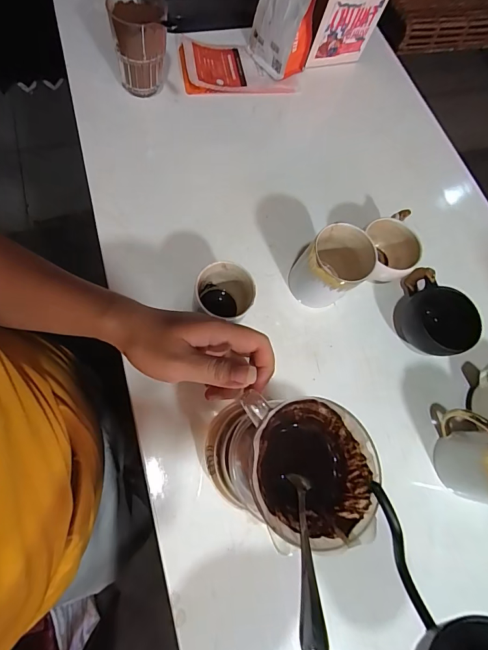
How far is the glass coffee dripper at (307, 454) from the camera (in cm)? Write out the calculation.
Edges: (314, 398), (314, 551)
Real size ≈ 12.2 cm
Apparent size = 551 - 398 = 153 px
Focal length ≈ 370 px
Depth = focal length × real size / apparent size = 370 × 12.2 / 153 = 29.5 cm
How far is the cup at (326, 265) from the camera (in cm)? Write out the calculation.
Edges: (291, 293), (368, 236)
Real size ≈ 11.7 cm
Apparent size = √((368 - 291)² + (293 - 236)²) = 96 px
Depth = focal length × real size / apparent size = 370 × 11.7 / 96 = 45.1 cm
